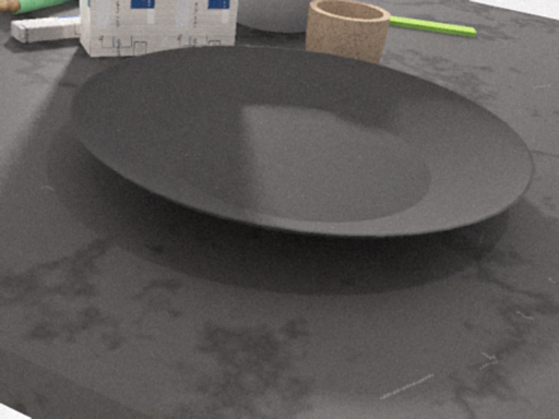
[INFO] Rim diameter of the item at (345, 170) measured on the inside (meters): 0.229 meters
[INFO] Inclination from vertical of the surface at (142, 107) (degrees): 67 deg
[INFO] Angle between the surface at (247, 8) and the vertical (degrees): 36 deg
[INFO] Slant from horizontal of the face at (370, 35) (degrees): 89 deg
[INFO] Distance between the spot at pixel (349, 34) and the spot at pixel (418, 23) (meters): 0.197 meters
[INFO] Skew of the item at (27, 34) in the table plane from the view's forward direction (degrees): 45 deg
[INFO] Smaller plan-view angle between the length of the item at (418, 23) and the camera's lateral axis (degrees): 5 deg
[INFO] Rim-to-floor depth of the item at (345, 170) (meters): 0.022 meters
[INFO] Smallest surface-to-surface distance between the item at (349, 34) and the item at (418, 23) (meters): 0.125 meters
